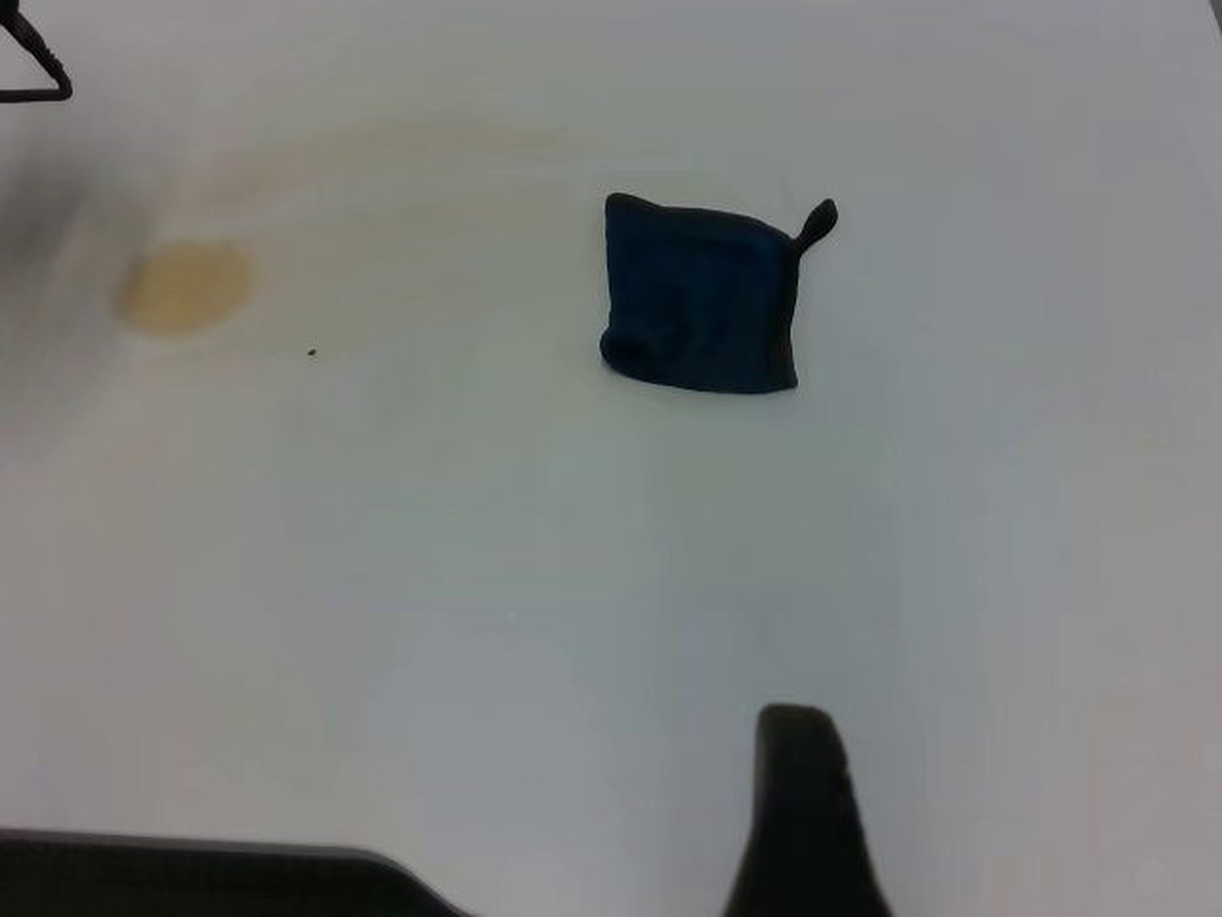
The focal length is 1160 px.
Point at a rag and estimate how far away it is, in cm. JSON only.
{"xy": [699, 295], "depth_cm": 60.3}
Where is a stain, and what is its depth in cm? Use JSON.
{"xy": [188, 289], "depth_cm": 61.6}
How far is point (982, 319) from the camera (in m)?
0.601
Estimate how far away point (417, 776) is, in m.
0.474
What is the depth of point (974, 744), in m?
0.480
